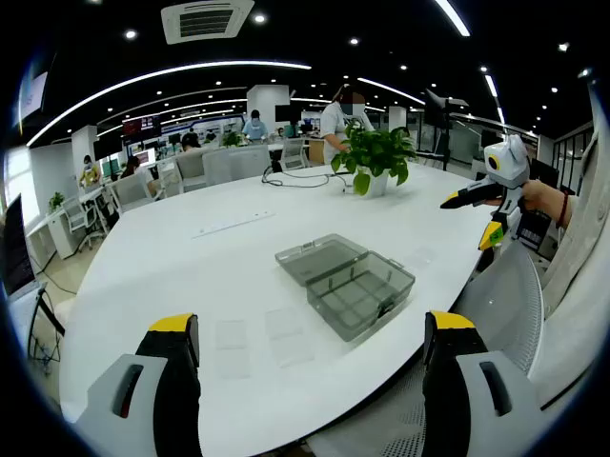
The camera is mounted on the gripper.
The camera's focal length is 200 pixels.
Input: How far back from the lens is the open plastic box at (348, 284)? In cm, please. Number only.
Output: 37.3
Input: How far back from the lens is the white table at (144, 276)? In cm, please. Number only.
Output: 36.9
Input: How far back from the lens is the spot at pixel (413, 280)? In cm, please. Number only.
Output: 30.5
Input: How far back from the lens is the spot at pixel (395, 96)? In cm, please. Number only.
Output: 463.7
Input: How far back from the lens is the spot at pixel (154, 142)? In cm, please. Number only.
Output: 449.0
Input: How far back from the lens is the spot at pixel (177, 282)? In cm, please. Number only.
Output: 36.8
